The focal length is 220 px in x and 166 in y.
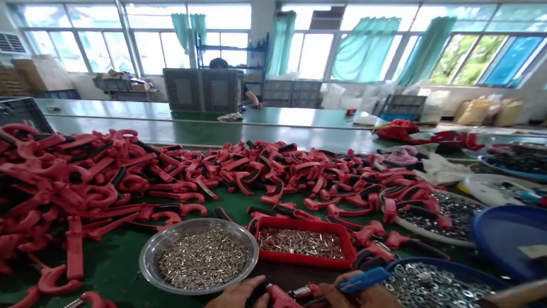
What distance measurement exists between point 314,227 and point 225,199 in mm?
252

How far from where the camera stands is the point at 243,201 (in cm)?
56.3

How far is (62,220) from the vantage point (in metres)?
0.363

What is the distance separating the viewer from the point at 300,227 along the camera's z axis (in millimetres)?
445

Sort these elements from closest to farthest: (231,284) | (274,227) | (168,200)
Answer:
(231,284), (274,227), (168,200)

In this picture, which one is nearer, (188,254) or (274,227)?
(188,254)

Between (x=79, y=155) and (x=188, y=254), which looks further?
(x=79, y=155)

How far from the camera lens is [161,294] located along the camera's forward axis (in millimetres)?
260

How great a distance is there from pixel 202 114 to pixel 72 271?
1.835 m

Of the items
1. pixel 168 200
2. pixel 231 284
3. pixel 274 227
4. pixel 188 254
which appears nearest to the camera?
pixel 231 284

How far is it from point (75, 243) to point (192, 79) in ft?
5.881

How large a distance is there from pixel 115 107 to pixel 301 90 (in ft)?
18.470

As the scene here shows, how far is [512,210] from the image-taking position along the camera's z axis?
51.6cm

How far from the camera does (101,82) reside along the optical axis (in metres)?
5.137

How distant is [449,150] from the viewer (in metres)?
1.308

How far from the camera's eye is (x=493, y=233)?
1.463ft

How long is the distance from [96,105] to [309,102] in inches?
229.94

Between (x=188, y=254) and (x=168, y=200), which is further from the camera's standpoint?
(x=168, y=200)

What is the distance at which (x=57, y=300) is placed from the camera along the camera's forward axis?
0.230 metres

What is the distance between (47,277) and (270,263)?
1.156ft

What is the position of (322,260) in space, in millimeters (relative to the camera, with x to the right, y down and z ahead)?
(84, 236, 341)

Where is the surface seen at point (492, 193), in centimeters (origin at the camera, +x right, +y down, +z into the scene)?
(60.5, 15.5, 67.6)

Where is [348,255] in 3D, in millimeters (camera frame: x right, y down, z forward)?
(133, 235, 362)
